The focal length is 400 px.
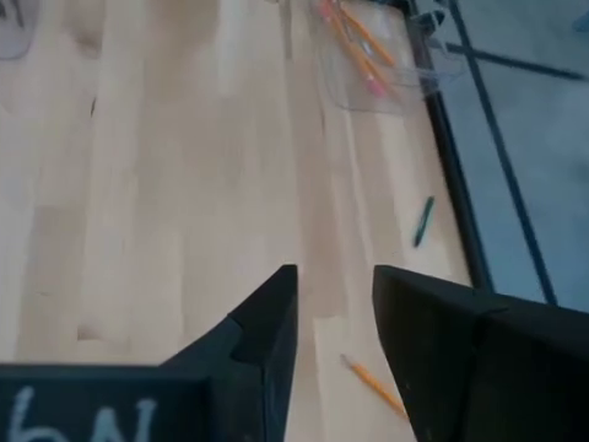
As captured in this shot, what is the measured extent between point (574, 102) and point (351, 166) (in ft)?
8.87

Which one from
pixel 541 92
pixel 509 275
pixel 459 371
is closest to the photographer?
pixel 459 371

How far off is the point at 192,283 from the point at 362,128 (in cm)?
33.0

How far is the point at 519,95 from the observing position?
233.2 cm

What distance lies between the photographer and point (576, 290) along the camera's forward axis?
1915mm

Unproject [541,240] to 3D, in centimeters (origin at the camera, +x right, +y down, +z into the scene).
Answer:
(122.4, 9.4, 195.3)

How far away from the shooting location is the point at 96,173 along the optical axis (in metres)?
0.42

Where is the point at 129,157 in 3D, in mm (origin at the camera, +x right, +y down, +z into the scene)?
(-183, -70, 440)

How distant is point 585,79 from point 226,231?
318.5cm

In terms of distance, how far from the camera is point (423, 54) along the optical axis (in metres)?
0.68

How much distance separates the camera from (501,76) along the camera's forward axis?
2.33 metres

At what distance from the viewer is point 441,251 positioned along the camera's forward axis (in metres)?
0.55

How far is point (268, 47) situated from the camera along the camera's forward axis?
0.57 meters

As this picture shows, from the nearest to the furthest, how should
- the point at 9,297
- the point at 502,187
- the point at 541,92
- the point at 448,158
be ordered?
the point at 9,297 < the point at 448,158 < the point at 502,187 < the point at 541,92

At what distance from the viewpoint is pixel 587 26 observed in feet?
9.67

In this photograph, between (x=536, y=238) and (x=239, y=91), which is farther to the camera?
(x=536, y=238)

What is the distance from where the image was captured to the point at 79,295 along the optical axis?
37.4 centimetres

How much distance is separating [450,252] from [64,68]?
53.8cm

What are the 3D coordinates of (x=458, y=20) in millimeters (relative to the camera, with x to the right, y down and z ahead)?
(994, -1217, 2389)

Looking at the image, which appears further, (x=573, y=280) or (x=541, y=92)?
(x=541, y=92)

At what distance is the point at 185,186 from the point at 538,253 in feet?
6.44

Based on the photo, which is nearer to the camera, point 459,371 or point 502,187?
point 459,371

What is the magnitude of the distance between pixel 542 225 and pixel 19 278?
87.69 inches
